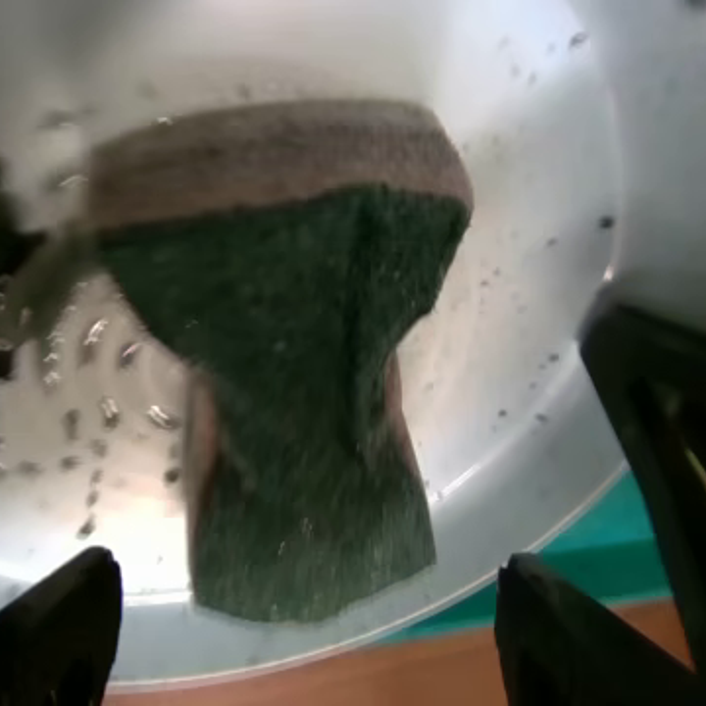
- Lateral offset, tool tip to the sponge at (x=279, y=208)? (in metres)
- Left by 0.003 m
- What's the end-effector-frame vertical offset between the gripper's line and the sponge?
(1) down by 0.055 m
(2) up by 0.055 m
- (2)
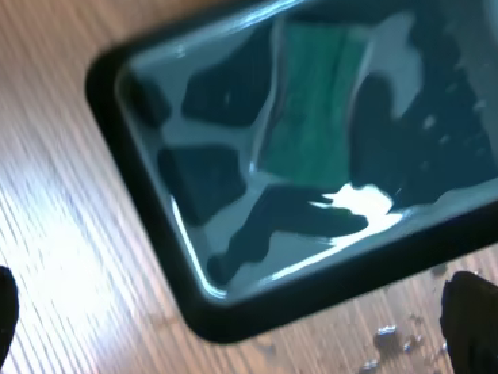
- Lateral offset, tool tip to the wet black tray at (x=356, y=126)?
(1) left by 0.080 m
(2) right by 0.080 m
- (2)
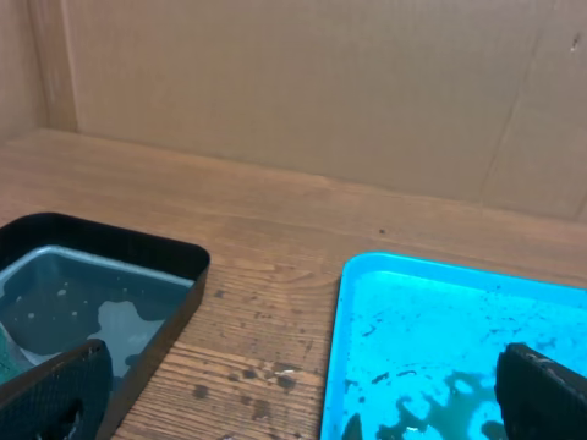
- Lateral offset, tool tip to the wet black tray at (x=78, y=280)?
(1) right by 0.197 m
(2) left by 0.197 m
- (2)
